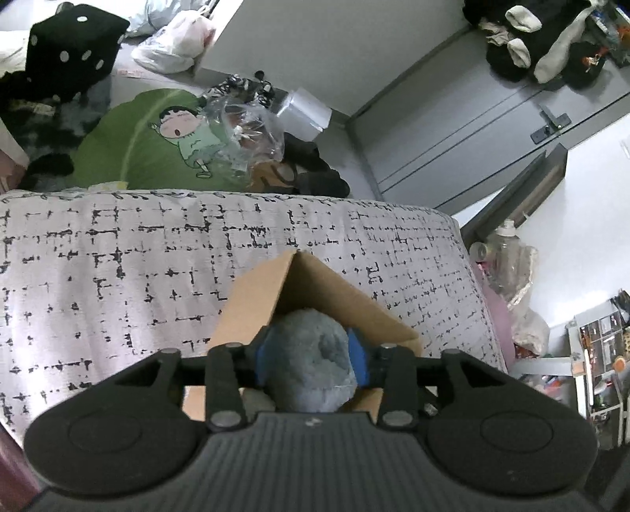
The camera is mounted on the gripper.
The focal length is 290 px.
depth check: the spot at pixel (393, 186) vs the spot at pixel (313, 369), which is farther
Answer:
spot at pixel (393, 186)
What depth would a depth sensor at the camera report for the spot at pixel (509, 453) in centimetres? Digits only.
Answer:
4.0
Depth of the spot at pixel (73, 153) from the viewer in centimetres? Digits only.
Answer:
56.0
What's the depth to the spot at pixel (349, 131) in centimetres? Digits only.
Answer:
153.2
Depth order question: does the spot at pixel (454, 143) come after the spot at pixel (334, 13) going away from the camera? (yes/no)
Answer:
yes
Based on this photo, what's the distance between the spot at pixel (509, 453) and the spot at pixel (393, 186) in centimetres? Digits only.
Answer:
144.4
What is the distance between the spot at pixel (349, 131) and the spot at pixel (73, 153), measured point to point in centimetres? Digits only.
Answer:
137.3
